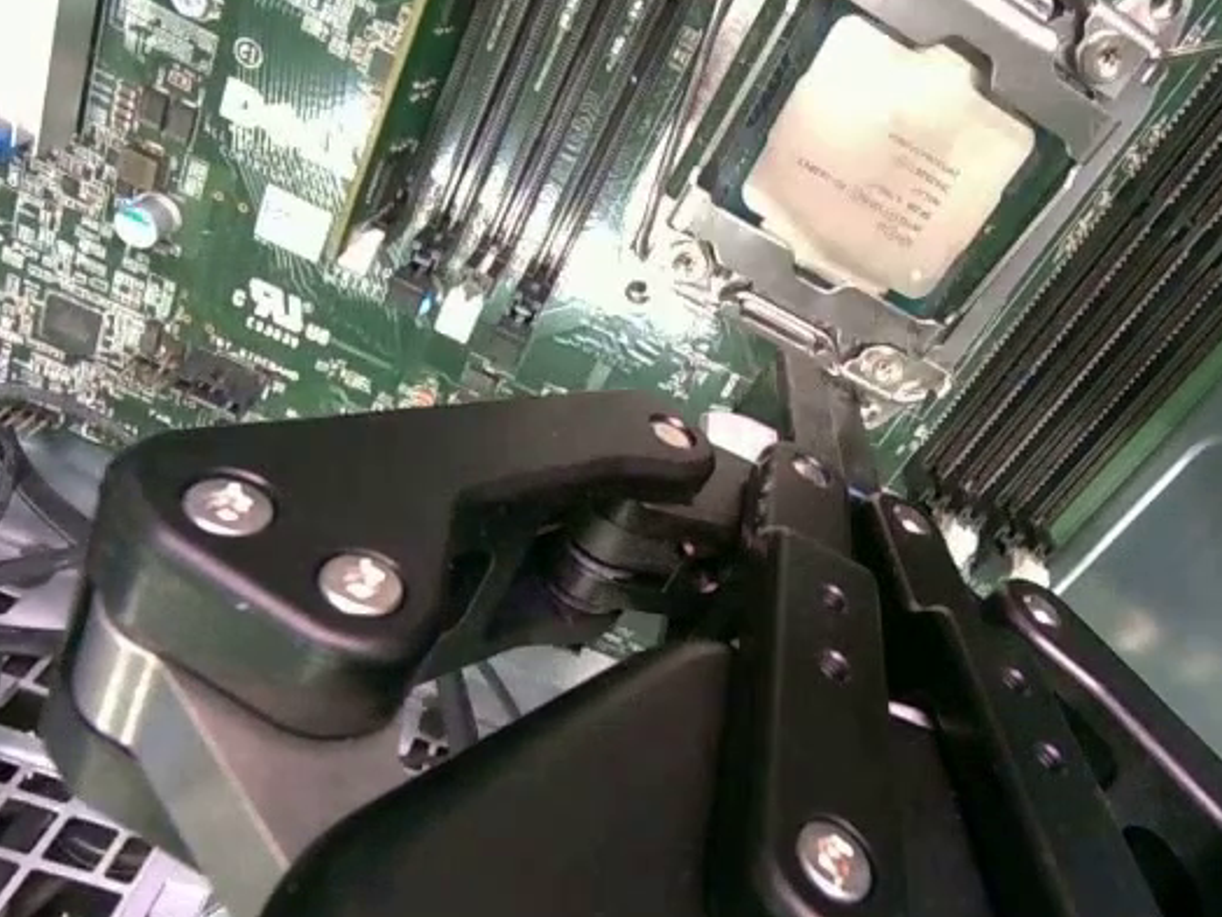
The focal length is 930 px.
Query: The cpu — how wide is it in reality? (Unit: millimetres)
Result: 43
